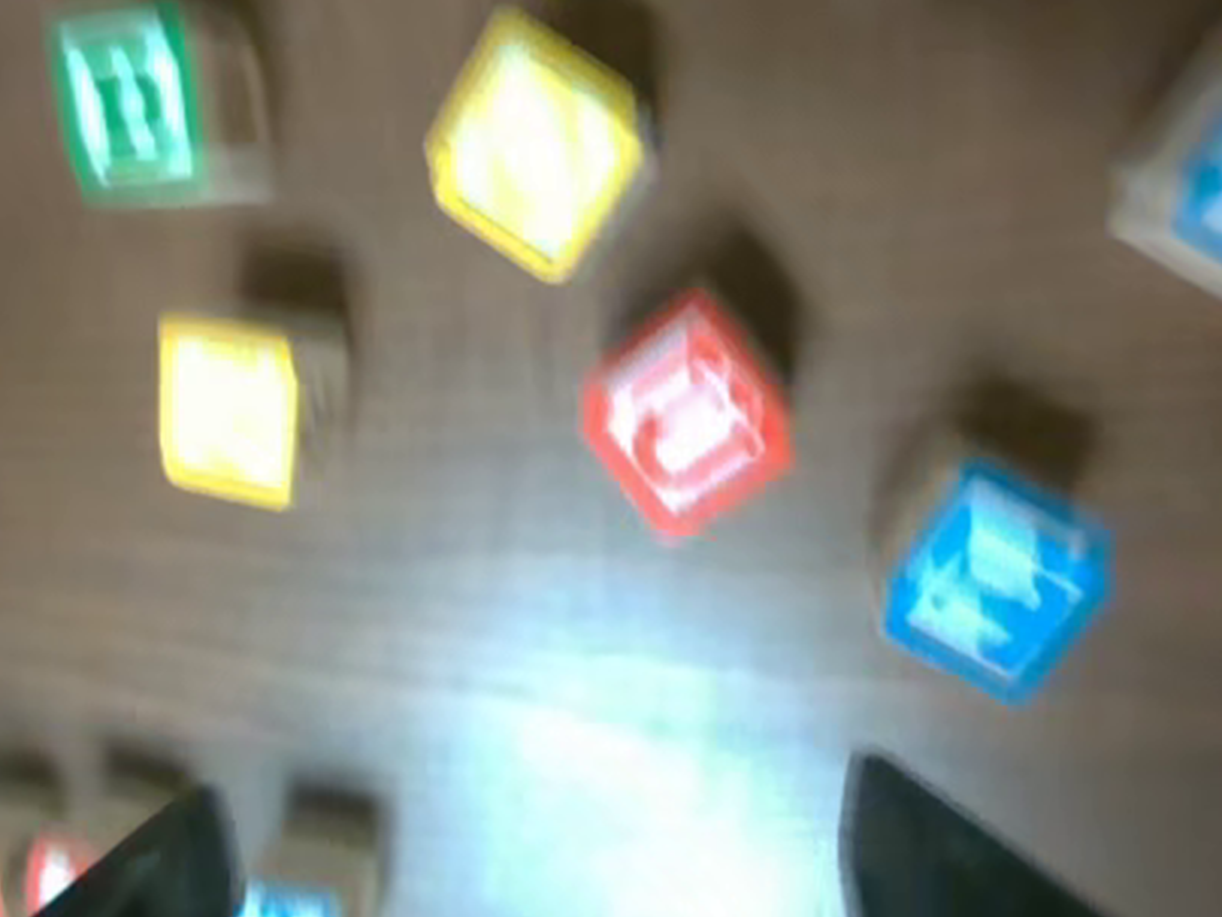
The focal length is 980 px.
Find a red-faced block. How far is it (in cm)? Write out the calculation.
Position in the image: (688, 419)
Edges: (635, 341), (742, 499)
Size in pixels = √((742 - 635)² + (499 - 341)²) = 191 px
Real size ≈ 3.6 cm
Distance = focal length · real size / size in pixels = 980 · 3.6 / 191 = 18.5 cm
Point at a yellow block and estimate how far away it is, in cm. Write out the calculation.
Position in the image: (231, 388)
Edges: (229, 322), (229, 497)
Size in pixels = 497 - 322 = 175 px
Real size ≈ 3.7 cm
Distance = focal length · real size / size in pixels = 980 · 3.7 / 175 = 20.7 cm
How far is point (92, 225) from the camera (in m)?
0.234
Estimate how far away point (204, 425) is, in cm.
20.6
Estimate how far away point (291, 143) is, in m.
0.217
